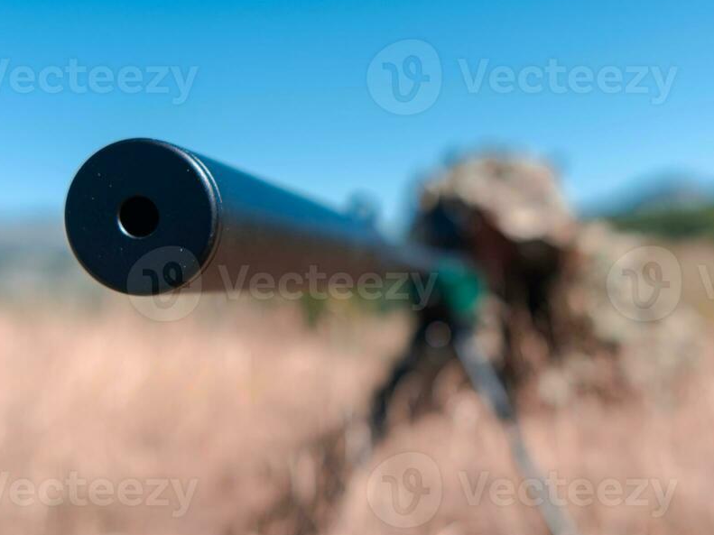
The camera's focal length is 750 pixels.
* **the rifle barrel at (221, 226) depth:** 0.351 m
